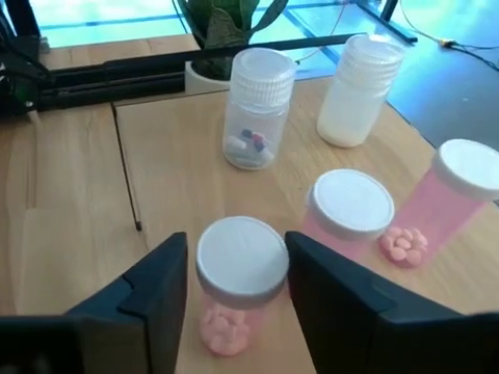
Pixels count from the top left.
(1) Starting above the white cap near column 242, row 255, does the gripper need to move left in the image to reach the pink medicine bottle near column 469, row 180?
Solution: No
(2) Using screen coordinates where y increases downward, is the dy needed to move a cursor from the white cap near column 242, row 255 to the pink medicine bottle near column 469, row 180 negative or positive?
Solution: Negative
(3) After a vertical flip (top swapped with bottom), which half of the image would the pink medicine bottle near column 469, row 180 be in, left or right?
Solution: Right
